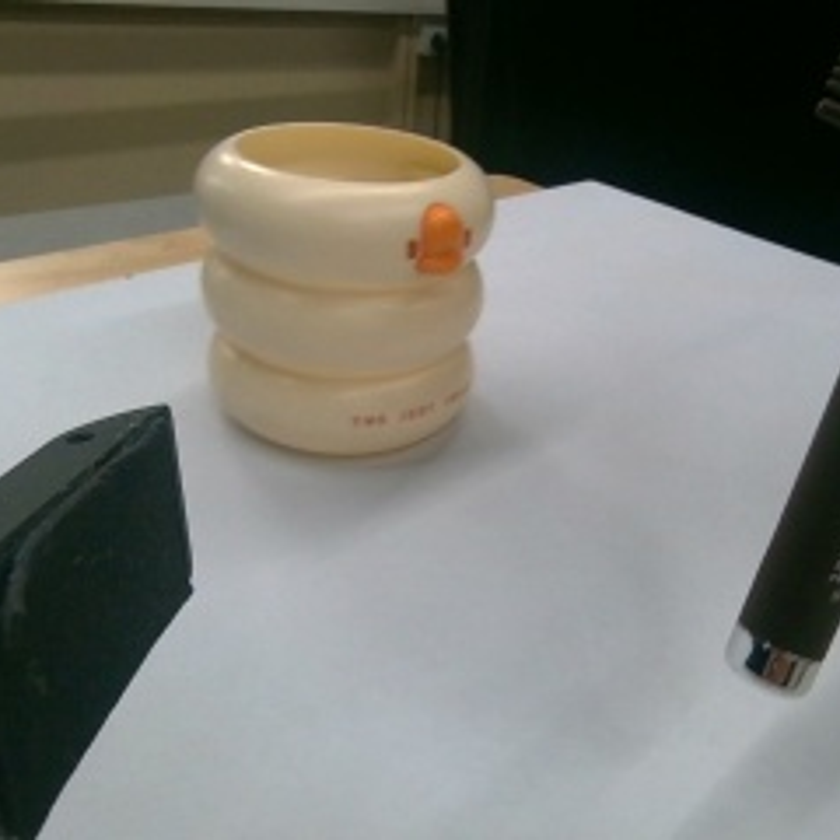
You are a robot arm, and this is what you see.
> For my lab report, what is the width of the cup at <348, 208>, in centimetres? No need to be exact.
10
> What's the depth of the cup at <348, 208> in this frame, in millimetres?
228
